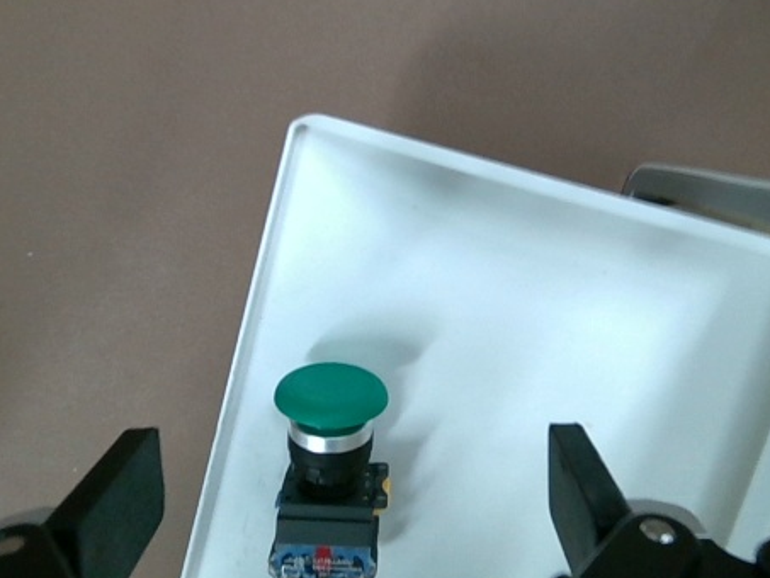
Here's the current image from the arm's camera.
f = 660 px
<question>How wide is the green-capped button from the gripper's point of view (meters)?</question>
<answer>0.036 m</answer>
<question>How far does the green-capped button lie from the point of view of this shot (meters)?</question>
<answer>0.214 m</answer>
